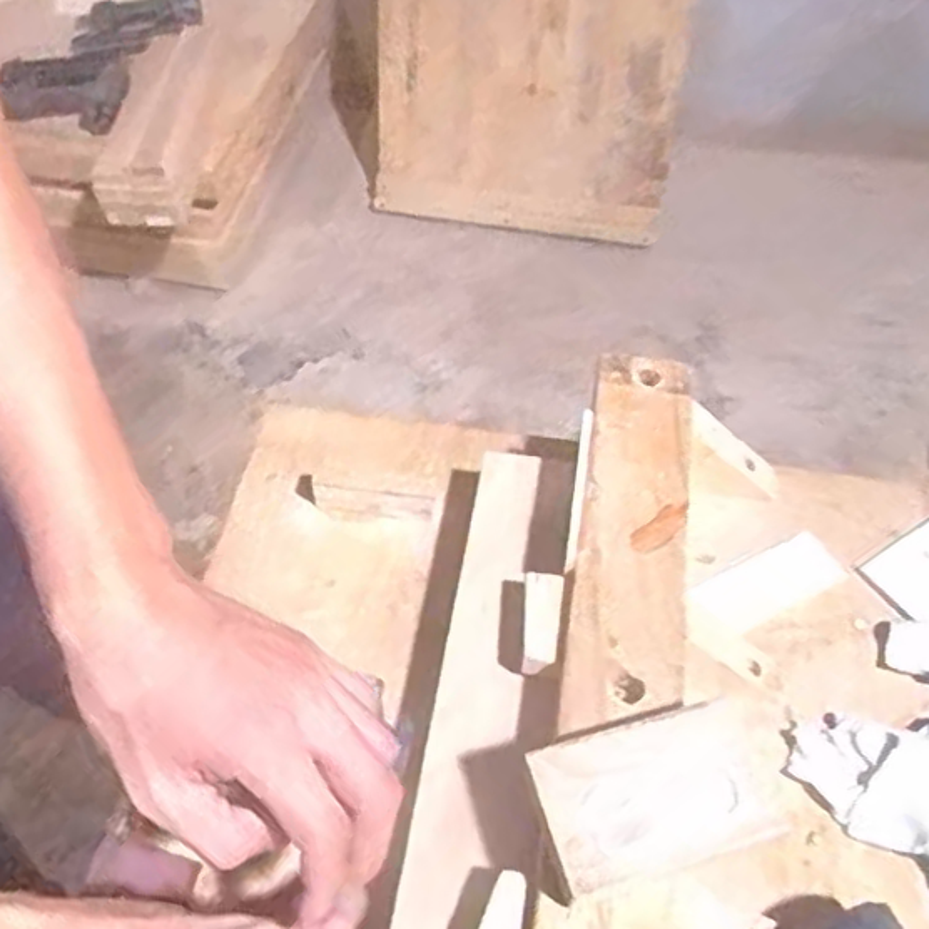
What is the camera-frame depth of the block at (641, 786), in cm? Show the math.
Edges: (546, 826), (784, 757)
Physical size across the line of sight: about 10.3 cm
Size in the image = sqrt((784 - 546)^2 + (826 - 757)^2) = 248 px
Focal length: about 930 px
Distance from the camera = focal length * physical size / size in the image = 930 * 10.3 / 248 = 38.6 cm
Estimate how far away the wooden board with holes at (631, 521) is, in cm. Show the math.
Edges: (651, 357), (612, 722)
Physical size across the line of sight: about 19.1 cm
Size in the image = sqrt((651 - 612)^2 + (722 - 357)^2) = 367 px
Distance from the camera = focal length * physical size / size in the image = 930 * 19.1 / 367 = 48.4 cm
